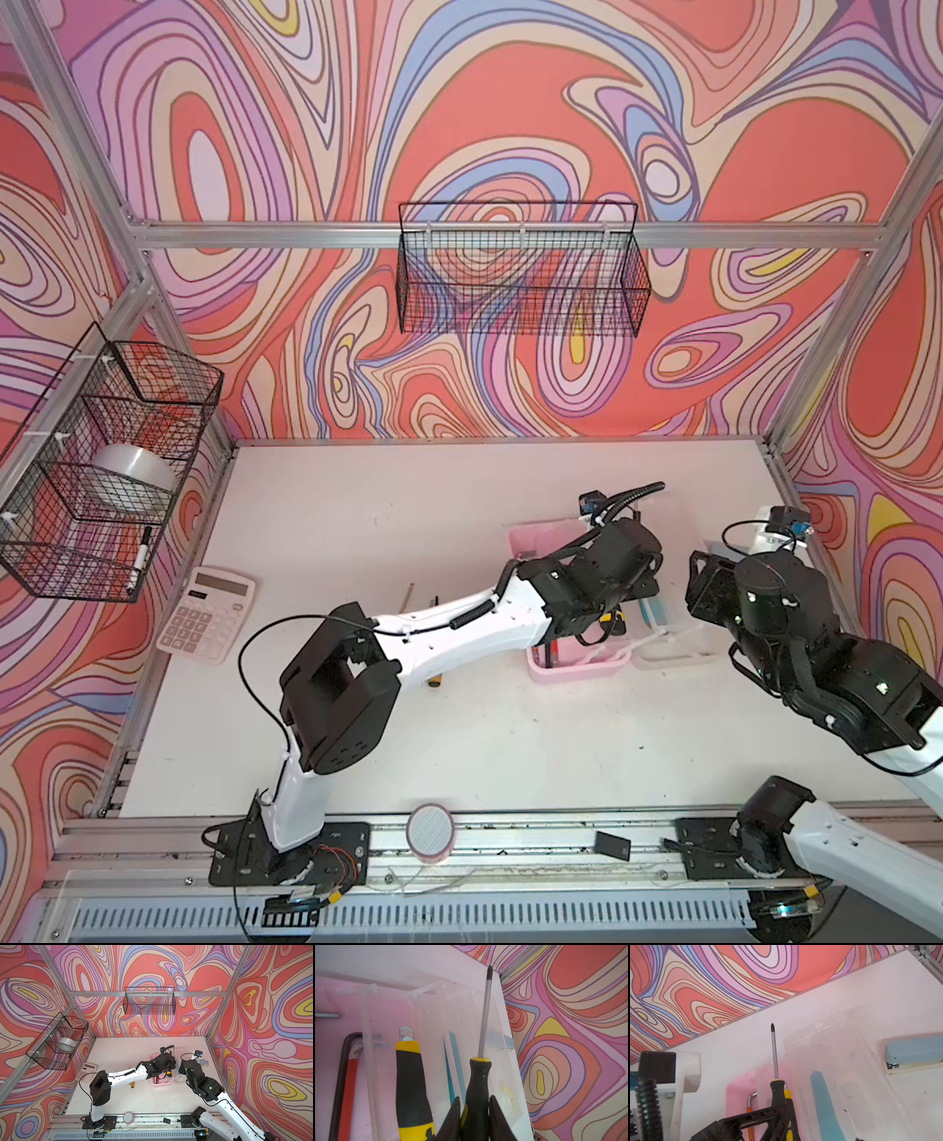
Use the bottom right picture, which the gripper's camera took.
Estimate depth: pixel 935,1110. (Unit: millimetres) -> 293 millimetres.
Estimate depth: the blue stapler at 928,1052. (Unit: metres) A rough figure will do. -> 0.30 metres.
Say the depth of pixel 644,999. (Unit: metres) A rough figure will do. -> 0.66 metres.
